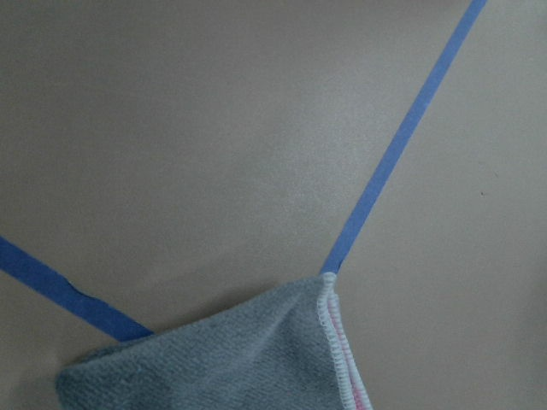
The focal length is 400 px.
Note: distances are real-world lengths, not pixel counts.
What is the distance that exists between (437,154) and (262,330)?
15.2 cm

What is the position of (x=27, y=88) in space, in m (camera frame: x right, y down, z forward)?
(-0.098, -0.047, 0.157)

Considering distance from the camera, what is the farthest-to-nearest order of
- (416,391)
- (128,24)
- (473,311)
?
1. (473,311)
2. (416,391)
3. (128,24)

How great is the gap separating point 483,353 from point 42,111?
272 millimetres

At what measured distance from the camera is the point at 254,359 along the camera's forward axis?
18.0 cm

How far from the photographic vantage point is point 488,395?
0.802 ft

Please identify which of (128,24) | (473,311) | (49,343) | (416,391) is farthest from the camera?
(473,311)

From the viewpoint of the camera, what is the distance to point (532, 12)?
29.7 centimetres

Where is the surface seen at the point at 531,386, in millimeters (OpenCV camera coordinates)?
(171, 119, 261)

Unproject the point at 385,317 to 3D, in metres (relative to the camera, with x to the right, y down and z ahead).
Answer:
(0.062, 0.061, 0.218)

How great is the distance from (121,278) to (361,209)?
0.414 feet

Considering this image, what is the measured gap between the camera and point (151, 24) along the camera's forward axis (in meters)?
0.18

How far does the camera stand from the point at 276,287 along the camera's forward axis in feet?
0.63

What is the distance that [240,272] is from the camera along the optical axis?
0.19m

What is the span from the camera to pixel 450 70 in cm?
25.5

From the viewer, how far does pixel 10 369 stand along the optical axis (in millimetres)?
147

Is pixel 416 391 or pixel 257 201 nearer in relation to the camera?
pixel 257 201

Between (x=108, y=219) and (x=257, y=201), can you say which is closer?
(x=108, y=219)

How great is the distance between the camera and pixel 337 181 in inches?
8.37

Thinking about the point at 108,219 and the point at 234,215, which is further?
the point at 234,215

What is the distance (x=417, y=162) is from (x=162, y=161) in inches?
5.84

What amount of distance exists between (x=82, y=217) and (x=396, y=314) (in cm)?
16.7

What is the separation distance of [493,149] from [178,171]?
0.21m
